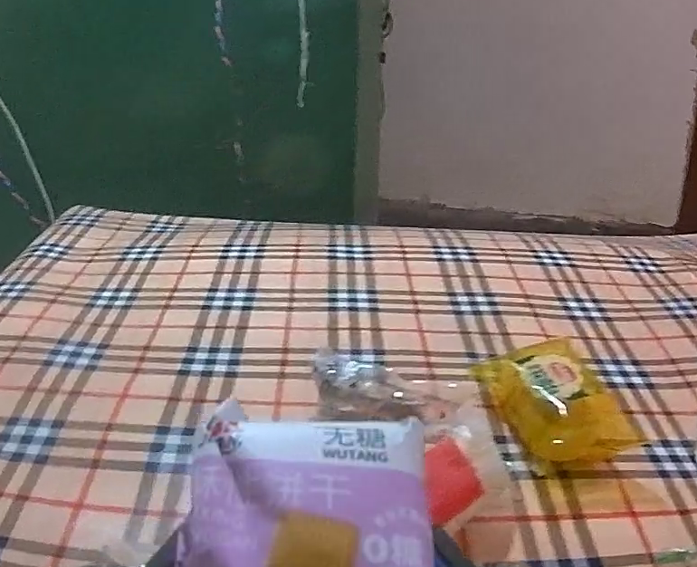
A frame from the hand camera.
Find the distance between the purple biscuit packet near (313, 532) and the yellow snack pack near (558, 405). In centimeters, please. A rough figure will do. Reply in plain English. The purple biscuit packet near (313, 532) and the yellow snack pack near (558, 405) are 26 centimeters apart.
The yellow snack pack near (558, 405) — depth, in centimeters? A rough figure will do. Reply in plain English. From the viewpoint of this photo, the yellow snack pack near (558, 405) is 35 centimeters away.
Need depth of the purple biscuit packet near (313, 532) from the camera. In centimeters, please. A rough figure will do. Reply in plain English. The distance between the lens and the purple biscuit packet near (313, 532) is 11 centimeters.
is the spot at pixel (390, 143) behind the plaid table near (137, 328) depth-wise yes
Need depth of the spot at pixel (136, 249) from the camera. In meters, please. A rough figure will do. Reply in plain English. Along the camera's viewing axis, the spot at pixel (136, 249) is 0.62 meters out.
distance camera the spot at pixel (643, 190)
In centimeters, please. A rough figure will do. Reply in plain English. The spot at pixel (643, 190) has a depth from the camera of 166 centimeters.
